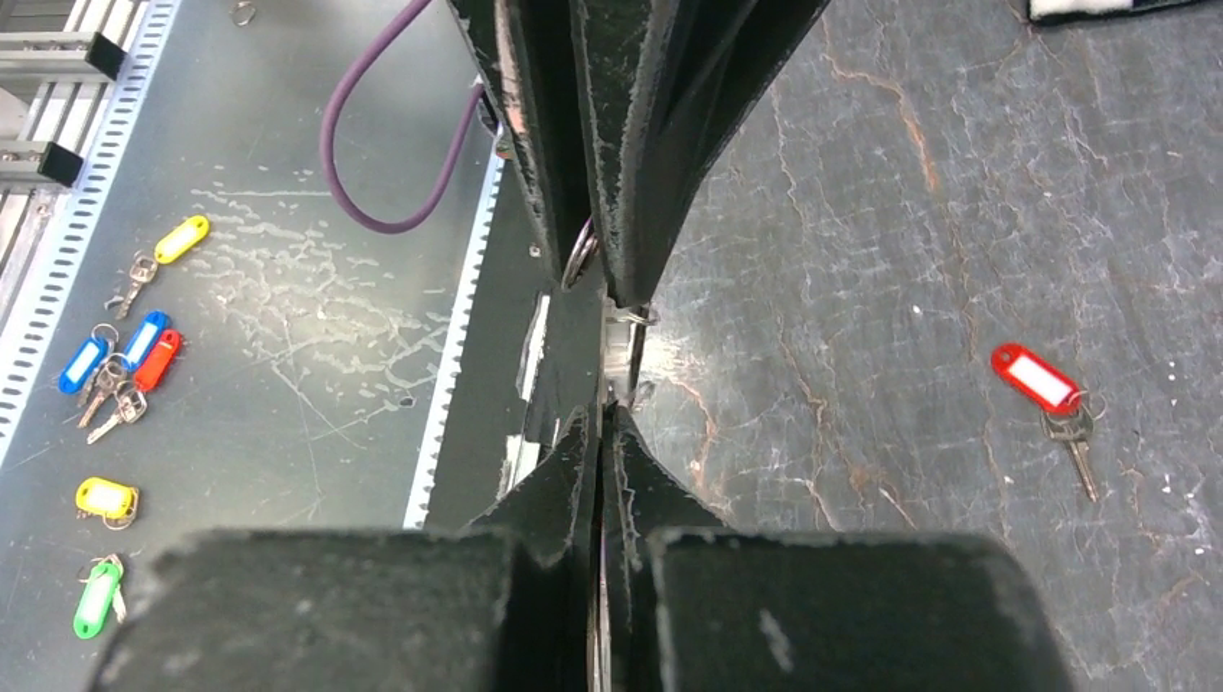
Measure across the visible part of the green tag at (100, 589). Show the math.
Actual span ≈ 5.0 cm
Opposite edges: (83, 637), (110, 563)
Span in pixels = √((110 − 83)² + (637 − 563)²) = 79 px
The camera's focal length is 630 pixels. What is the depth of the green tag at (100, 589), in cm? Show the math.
Depth = focal length × actual span ÷ span in pixels = 630 × 5.0 ÷ 79 = 39.9 cm
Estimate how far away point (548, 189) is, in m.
0.11
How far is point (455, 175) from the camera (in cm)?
45.4
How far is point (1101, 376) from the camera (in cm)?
34.0
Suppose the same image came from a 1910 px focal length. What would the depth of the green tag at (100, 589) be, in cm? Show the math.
Depth = focal length × actual span ÷ span in pixels = 1910 × 5.0 ÷ 79 = 120.9 cm
